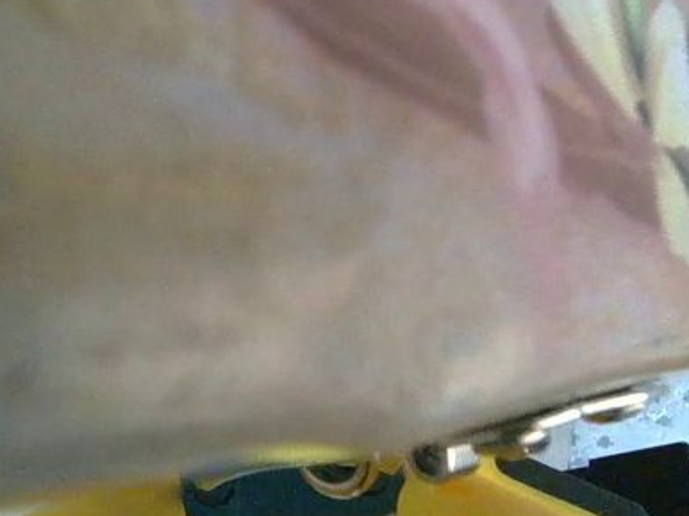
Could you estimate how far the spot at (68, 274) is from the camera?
Estimated at 0.037 m.
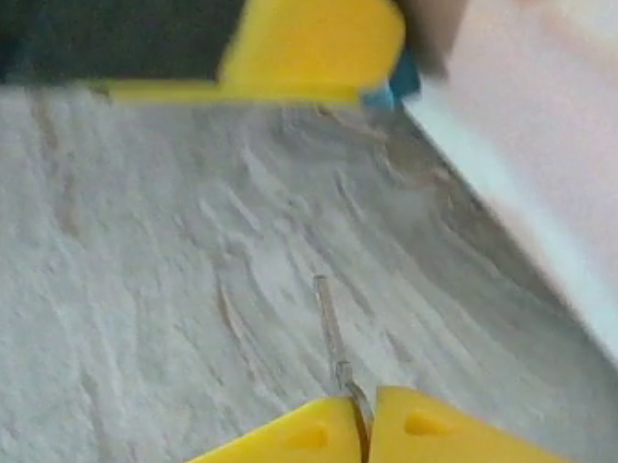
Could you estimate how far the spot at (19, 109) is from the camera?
Estimated at 0.356 m.
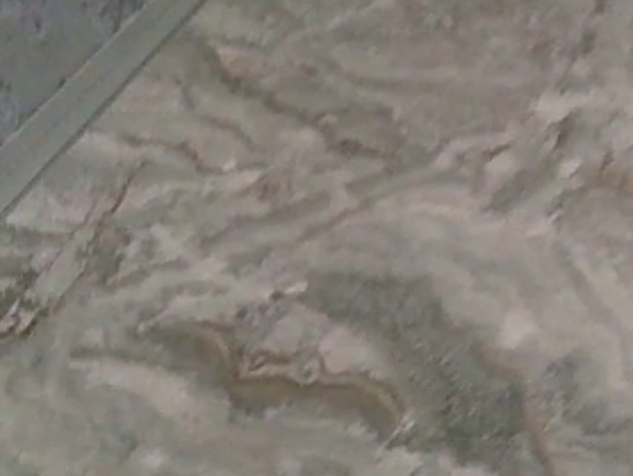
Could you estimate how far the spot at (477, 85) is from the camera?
Estimated at 0.357 m.
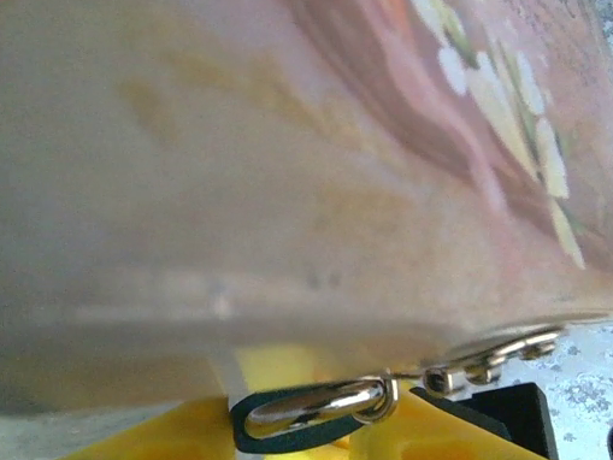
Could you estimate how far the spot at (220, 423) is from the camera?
Estimated at 0.077 m.
